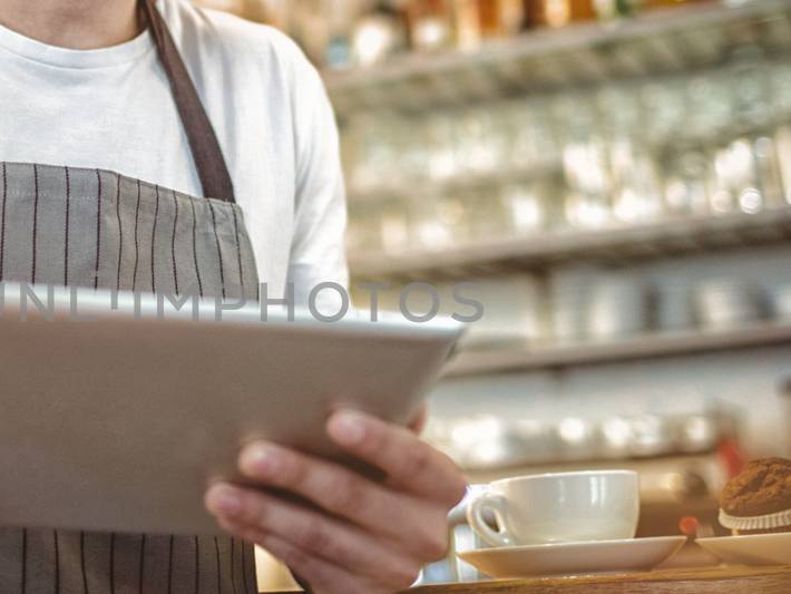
1. how long is the white coffee cup @ column 557, row 508 actually, not in the image
[millimeters]
I'd put the white coffee cup @ column 557, row 508 at 113 millimeters.
2. What's the spatial distance between the digital tablet @ column 120, row 403 and the white coffee cup @ column 557, row 508 (millimeters)?
Straight line: 418 millimeters.
